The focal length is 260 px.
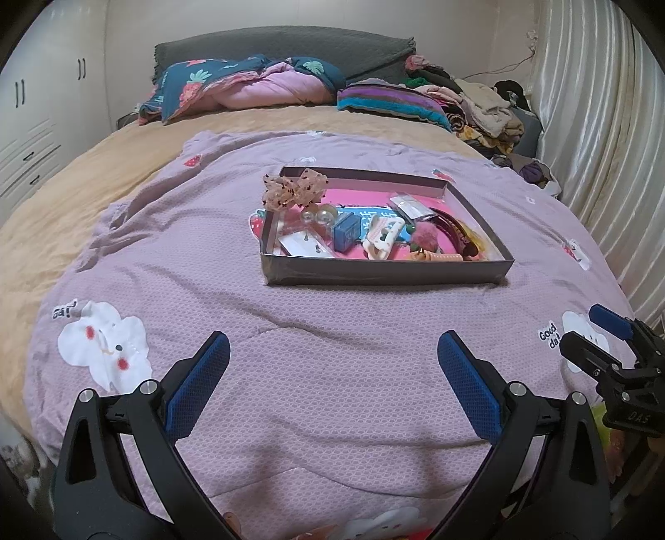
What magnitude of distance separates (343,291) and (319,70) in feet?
4.293

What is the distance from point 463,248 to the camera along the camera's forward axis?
30.1 cm

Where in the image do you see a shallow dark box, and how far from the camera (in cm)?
(387,272), 25.4 cm

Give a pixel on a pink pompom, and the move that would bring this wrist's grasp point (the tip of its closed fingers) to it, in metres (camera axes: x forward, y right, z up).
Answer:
(426, 235), offset (0.166, 0.116, 0.071)

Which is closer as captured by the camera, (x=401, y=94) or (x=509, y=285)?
(x=509, y=285)

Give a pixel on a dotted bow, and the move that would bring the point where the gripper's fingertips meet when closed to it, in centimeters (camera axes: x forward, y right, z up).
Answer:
(295, 191), offset (16.8, -4.4, 12.3)

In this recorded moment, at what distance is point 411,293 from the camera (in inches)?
10.50

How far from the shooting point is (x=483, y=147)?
149.5 centimetres

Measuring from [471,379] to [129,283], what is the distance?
1.063ft

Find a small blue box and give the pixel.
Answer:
(346, 233)

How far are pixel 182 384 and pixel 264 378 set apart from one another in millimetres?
129

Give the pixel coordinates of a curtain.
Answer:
(603, 146)

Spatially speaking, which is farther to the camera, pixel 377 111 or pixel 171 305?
pixel 377 111

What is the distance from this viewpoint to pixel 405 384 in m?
0.189

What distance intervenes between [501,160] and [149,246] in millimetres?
1969

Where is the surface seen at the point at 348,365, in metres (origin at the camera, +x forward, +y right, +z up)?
(0.201, 0.013, -0.084)

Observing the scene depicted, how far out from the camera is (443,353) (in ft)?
0.340

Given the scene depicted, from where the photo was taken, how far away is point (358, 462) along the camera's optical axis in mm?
140

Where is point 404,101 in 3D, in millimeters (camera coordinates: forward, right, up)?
(1066, 364, 826)

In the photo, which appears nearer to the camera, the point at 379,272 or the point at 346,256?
the point at 379,272

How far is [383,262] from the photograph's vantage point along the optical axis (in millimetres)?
243

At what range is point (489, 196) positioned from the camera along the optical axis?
0.482 metres
